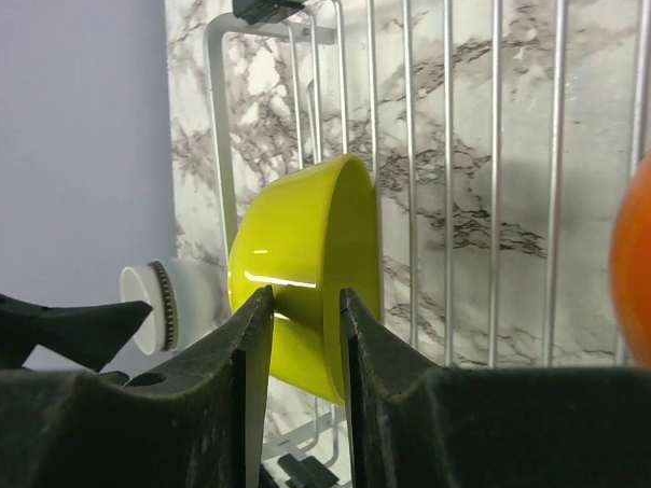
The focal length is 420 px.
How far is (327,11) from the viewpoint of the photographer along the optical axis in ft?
0.983

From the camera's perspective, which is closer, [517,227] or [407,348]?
[407,348]

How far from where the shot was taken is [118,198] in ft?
2.089

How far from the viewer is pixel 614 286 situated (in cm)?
12.4

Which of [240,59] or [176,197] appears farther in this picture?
[176,197]

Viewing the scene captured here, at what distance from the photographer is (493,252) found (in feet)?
0.736

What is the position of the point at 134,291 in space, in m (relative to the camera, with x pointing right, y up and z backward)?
(-0.238, -0.059, -0.525)

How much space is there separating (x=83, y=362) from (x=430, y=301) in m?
0.280

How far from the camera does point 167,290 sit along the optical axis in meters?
0.489

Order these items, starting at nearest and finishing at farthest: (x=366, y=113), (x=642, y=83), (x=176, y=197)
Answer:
(x=642, y=83) < (x=366, y=113) < (x=176, y=197)

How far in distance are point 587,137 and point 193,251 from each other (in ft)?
1.732

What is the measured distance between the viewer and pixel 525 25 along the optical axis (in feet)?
0.631

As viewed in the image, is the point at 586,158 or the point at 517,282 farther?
the point at 517,282

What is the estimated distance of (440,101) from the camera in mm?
236

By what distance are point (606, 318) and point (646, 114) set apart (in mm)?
86

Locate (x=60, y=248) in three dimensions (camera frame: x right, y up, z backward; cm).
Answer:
(-38.7, -0.6, -61.3)

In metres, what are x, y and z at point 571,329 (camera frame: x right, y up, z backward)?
(0.116, -0.040, -0.197)

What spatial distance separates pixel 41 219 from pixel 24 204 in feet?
0.094

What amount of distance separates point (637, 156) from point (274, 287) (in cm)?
15.2

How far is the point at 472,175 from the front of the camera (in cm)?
22.7

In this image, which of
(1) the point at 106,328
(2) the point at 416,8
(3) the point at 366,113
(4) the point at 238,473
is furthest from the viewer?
(1) the point at 106,328

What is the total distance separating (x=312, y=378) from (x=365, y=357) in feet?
0.255

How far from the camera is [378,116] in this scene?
10.86 inches
